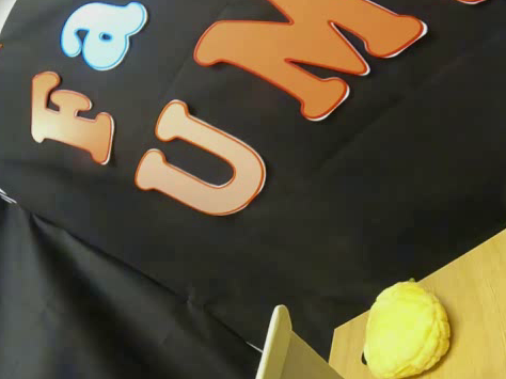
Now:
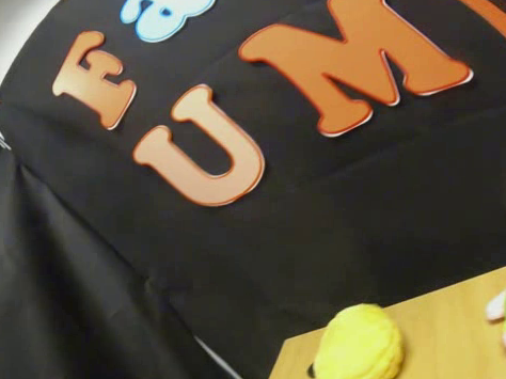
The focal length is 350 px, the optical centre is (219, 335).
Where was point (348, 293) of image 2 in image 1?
[384, 269]
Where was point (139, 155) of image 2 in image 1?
[141, 182]
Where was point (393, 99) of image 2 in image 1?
[363, 69]
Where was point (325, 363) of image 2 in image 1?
[374, 352]
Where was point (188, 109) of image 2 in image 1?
[170, 127]
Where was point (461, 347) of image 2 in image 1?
out of view
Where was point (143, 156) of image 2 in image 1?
[145, 182]
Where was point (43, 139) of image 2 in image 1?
[44, 186]
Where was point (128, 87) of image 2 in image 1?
[104, 118]
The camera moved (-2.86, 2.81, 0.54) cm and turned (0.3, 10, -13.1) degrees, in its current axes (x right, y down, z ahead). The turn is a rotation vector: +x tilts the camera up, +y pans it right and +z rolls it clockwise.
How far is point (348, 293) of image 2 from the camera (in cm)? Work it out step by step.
Match in image 1: (384, 269)
Lens distortion: too large to triangulate
Depth ≈ 81.8 cm
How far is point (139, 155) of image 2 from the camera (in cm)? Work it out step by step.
Match in image 1: (141, 182)
Lens distortion: too large to triangulate
Depth ≈ 78.4 cm
